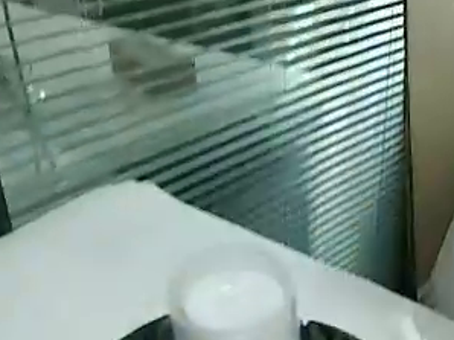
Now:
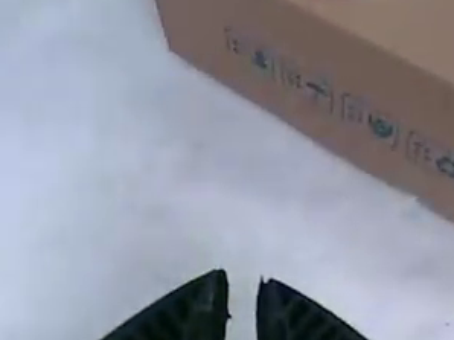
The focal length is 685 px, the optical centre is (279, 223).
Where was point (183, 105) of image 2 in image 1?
out of view
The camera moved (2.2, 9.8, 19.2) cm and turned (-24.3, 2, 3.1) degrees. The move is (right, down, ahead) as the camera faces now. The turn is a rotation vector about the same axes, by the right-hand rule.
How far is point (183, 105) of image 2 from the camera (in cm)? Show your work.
Match in image 1: out of view, so can't triangulate
Depth ≈ 26.2 cm
